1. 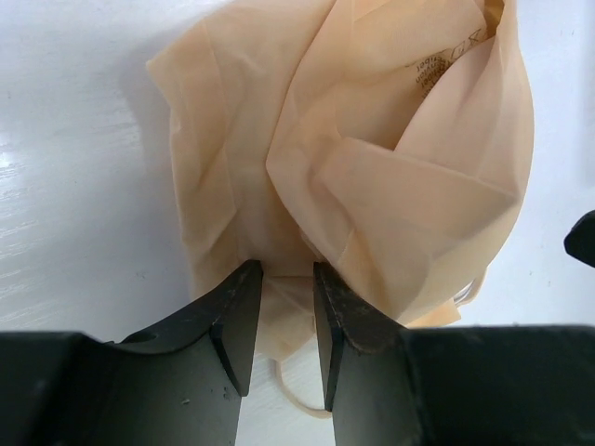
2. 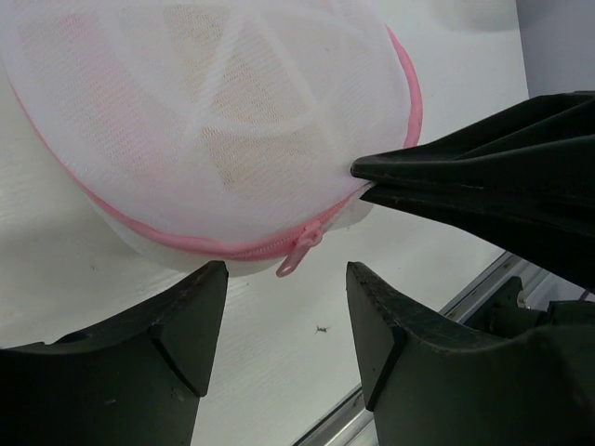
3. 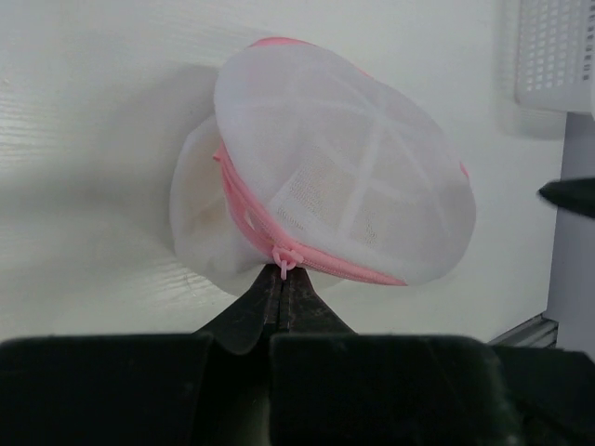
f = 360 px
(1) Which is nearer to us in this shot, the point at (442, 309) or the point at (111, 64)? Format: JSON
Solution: {"estimate": "point at (111, 64)"}
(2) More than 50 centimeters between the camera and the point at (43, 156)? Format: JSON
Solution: {"estimate": false}
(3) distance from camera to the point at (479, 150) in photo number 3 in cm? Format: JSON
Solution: {"estimate_cm": 46.8}
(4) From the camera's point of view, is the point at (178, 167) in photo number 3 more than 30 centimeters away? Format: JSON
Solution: {"estimate": false}
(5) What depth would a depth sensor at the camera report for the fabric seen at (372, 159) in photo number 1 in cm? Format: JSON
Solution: {"estimate_cm": 10.7}
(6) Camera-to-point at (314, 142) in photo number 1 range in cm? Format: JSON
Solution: {"estimate_cm": 10.9}
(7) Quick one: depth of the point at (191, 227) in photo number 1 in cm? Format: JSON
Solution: {"estimate_cm": 12.5}
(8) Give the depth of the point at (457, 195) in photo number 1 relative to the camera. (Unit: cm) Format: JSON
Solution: {"estimate_cm": 10.7}
